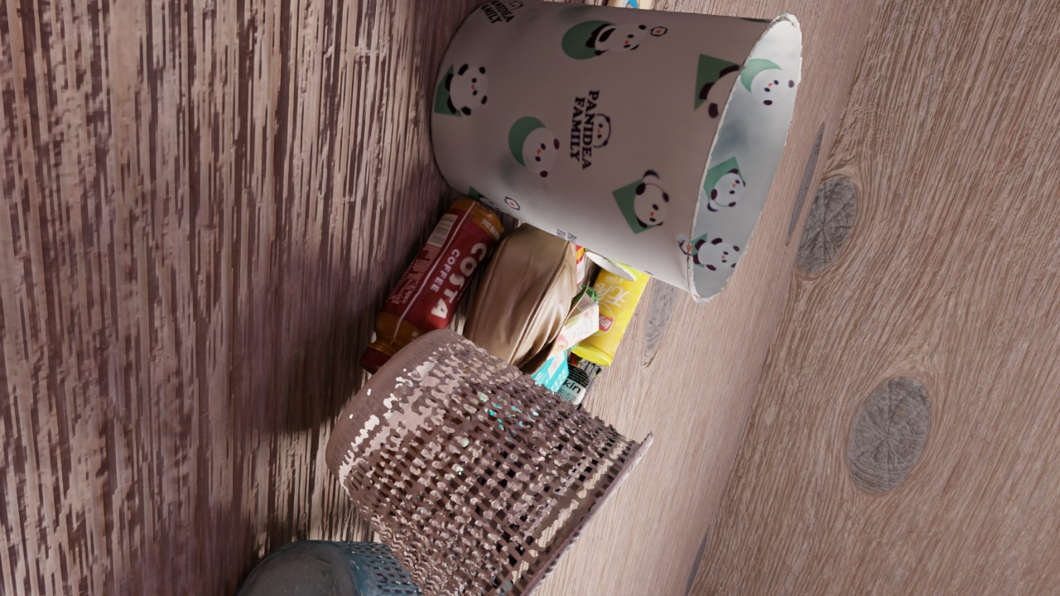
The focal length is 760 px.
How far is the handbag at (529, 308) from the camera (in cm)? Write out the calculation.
Edges: (555, 236), (494, 355)
Actual size ≈ 13.2 cm
Apparent size = sqrt((555 - 494)^2 + (355 - 236)^2) = 134 px
Distance = focal length * actual size / apparent size = 760 * 13.2 / 134 = 74.9 cm
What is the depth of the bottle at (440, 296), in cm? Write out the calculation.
Edges: (480, 203), (369, 373)
Actual size ≈ 18.0 cm
Apparent size = sqrt((480 - 369)^2 + (373 - 203)^2) = 203 px
Distance = focal length * actual size / apparent size = 760 * 18.0 / 203 = 67.4 cm
